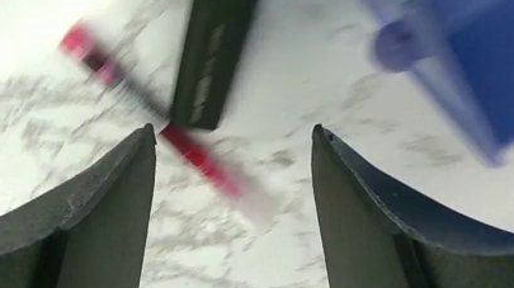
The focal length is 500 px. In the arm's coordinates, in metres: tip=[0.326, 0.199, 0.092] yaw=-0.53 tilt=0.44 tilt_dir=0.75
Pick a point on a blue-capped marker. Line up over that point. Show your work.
Blue-capped marker: at (220, 47)
Where the gripper would land: (212, 56)
Offset right in the image ≈ 0.003 m
Offset up in the image ≈ 0.004 m
Image right, in the arm's axes = (cos(yaw), sin(yaw)) = (cos(-0.53), sin(-0.53)) = (0.863, -0.506)
Image up, in the arm's axes = (-sin(yaw), cos(yaw)) = (0.506, 0.863)
Move = offset right × image right + offset up × image up = 0.003 × (0.863, -0.506) + 0.004 × (0.506, 0.863) = (0.005, 0.002) m
New position = tip + move = (0.326, 0.199) + (0.005, 0.002) = (0.331, 0.201) m
Distance to move = √(0.005² + 0.002²) = 0.005 m
Lined up before moving (within 0.02 m)? 0.005 < 0.02, so yes
